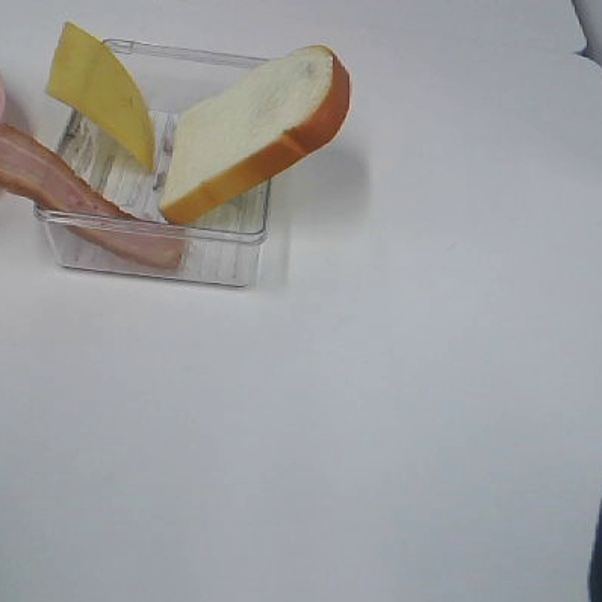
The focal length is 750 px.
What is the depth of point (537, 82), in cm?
62.8
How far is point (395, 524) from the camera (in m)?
0.37
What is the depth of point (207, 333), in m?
0.44
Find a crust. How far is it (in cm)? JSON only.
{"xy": [301, 139], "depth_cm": 42.9}
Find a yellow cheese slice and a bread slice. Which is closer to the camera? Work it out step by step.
Yellow cheese slice: at (89, 79), depth: about 49.1 cm
Bread slice: at (285, 109), depth: about 44.5 cm
Compare the depths: 44.5 < 49.1
Closer to the camera: bread slice
